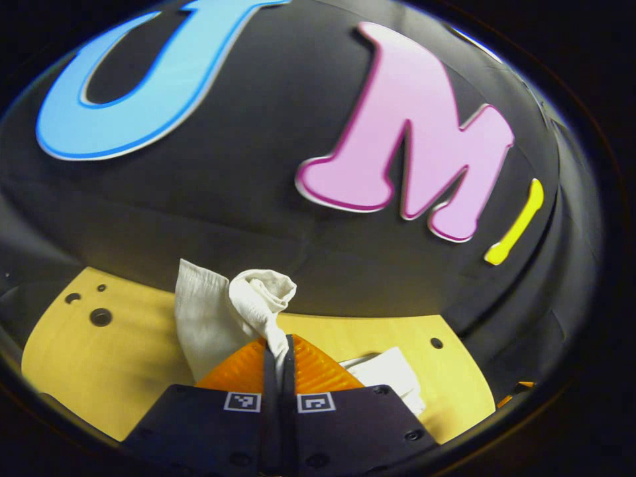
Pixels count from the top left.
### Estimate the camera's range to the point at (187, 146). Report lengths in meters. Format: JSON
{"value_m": 0.172}

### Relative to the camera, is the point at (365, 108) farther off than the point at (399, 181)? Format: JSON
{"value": false}

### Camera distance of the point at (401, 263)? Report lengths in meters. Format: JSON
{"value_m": 0.359}

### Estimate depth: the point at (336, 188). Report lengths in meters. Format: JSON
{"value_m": 0.238}

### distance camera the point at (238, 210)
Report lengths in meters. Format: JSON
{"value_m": 0.236}

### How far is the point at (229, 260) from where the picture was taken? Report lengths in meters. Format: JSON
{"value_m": 0.284}

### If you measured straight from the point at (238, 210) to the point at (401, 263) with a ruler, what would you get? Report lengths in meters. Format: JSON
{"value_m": 0.287}

